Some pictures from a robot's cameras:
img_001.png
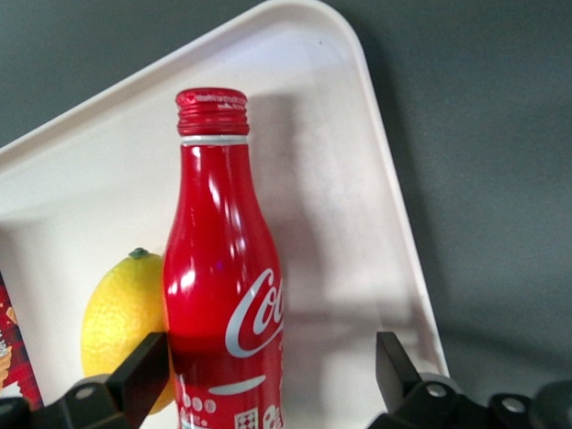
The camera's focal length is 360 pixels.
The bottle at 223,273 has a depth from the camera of 12.9cm.
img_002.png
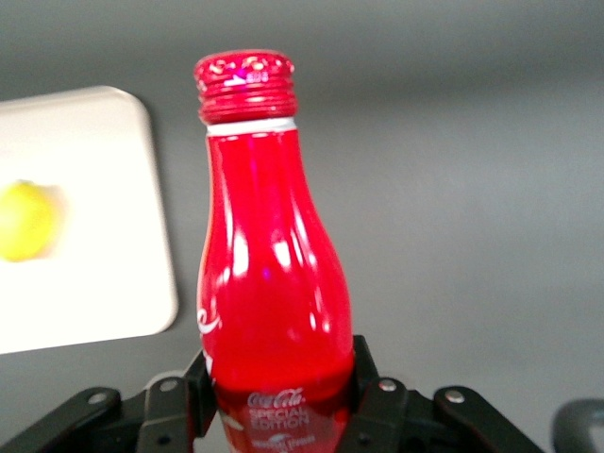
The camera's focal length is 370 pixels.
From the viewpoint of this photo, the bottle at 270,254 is 10.0cm away.
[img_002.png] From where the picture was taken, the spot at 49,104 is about 39.5cm away.
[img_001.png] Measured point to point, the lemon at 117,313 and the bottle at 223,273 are 5.5cm apart.
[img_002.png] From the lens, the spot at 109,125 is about 39.5cm away.
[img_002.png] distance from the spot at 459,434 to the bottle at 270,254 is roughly 6.4cm
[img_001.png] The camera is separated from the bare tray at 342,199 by 16.0cm.
